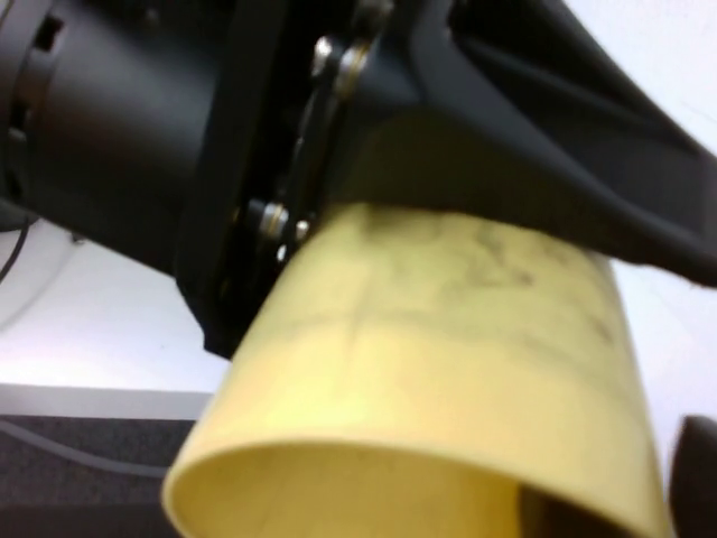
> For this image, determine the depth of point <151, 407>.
Around 54.6 centimeters.
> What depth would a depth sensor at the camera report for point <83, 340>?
55.3 centimeters from the camera.
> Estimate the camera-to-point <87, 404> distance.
54.2 centimeters from the camera.
